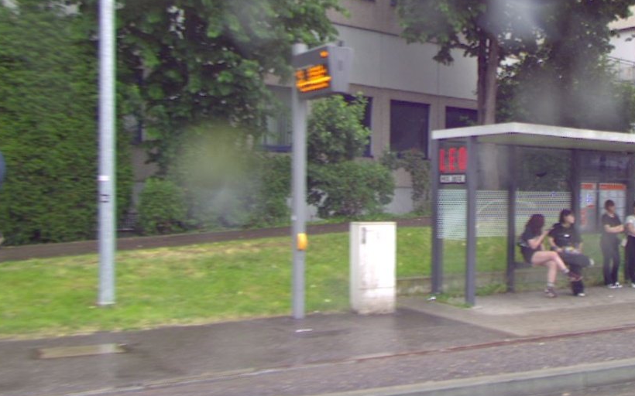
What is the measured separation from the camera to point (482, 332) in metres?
8.49

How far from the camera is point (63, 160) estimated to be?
46.6 ft

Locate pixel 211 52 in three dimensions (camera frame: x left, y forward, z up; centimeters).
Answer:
(200, 1533, 272)

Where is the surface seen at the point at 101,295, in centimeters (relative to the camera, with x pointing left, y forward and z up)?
(262, 985, -116)

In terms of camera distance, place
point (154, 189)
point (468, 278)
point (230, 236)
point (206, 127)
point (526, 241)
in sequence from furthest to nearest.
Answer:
point (206, 127)
point (154, 189)
point (230, 236)
point (526, 241)
point (468, 278)

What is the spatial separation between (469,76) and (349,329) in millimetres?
18923

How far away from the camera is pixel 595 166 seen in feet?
43.1

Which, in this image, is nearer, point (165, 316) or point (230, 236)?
point (165, 316)

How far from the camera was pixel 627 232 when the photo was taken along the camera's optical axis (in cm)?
1317

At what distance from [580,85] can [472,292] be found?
535 inches

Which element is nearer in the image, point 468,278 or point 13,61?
point 468,278

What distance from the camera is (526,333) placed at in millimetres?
8495

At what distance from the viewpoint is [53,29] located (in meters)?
14.5

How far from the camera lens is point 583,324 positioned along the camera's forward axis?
9.21 metres

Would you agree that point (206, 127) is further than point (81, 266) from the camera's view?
Yes

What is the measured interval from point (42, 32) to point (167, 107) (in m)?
2.64

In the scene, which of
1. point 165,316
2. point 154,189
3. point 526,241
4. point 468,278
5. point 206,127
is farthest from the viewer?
point 206,127

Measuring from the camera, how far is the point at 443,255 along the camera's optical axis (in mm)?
11391

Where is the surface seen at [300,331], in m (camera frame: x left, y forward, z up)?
(0.17, 8.48, -1.41)

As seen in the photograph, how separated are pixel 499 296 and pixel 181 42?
778cm

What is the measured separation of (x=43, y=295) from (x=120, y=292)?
88cm

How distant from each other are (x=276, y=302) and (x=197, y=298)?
1.02 m

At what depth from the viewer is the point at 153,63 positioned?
15.5m
